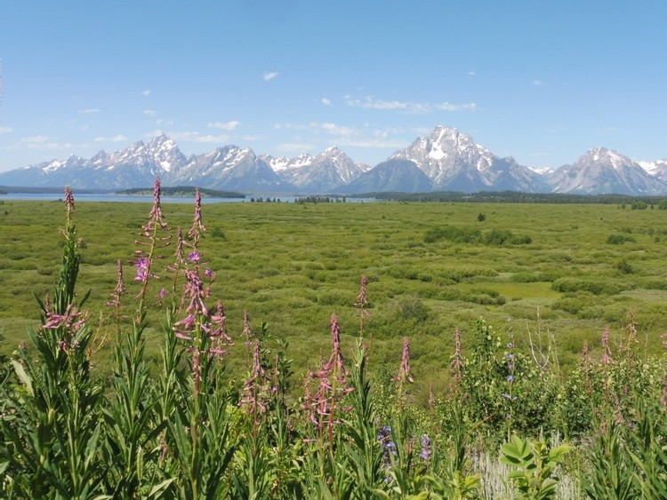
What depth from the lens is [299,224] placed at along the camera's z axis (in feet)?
227

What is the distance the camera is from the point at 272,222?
70.2 metres

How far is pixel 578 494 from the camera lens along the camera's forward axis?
10.7 ft

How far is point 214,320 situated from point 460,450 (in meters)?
1.44

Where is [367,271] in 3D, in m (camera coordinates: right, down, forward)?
(2.29, 1.43, 32.06)

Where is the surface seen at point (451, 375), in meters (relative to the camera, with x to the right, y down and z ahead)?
(3.01, 3.20, 12.24)

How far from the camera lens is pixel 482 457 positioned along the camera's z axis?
462cm

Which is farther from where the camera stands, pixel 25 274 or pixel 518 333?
pixel 25 274

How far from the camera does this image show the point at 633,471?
7.84 ft

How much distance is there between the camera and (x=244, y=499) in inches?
66.6

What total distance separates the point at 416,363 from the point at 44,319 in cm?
1402

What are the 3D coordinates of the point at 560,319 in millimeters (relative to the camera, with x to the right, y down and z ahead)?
(9442, 2882, 19938)

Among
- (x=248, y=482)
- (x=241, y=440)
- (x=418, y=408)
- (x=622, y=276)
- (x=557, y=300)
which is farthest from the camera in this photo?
(x=622, y=276)

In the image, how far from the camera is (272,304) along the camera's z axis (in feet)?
72.1

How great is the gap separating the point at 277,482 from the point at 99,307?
63.5 feet

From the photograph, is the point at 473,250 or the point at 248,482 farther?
the point at 473,250

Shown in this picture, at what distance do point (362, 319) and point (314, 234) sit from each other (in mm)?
51853

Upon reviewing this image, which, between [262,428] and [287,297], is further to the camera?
[287,297]

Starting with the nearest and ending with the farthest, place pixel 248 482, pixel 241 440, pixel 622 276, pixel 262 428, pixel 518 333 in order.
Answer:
1. pixel 248 482
2. pixel 241 440
3. pixel 262 428
4. pixel 518 333
5. pixel 622 276

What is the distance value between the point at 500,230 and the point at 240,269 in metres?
31.9

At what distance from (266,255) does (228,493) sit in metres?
36.3

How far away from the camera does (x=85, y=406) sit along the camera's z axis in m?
1.64

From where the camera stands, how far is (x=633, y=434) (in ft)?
8.29
